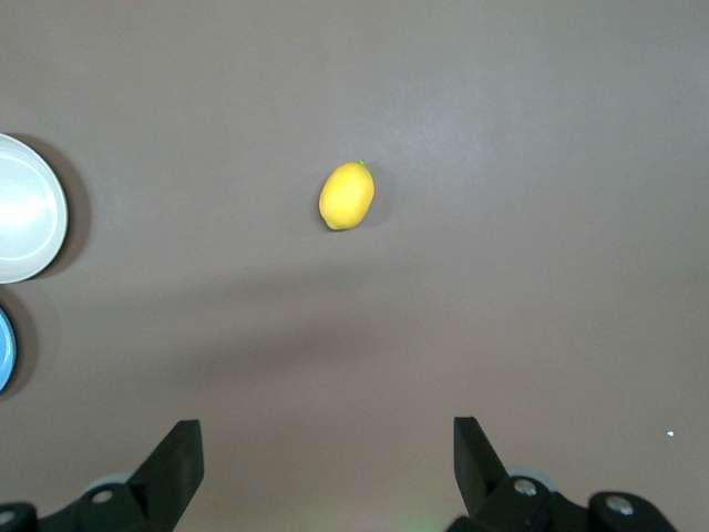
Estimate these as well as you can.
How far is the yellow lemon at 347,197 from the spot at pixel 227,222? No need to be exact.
Approx. 7 inches.
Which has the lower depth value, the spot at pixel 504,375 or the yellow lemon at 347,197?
The yellow lemon at 347,197.
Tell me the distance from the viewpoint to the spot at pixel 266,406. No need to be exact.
Approx. 24 inches.
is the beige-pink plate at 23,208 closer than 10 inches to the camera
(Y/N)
N.
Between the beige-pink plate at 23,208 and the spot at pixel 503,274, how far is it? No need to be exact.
Approx. 26 inches.
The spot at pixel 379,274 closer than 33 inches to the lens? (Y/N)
Y.
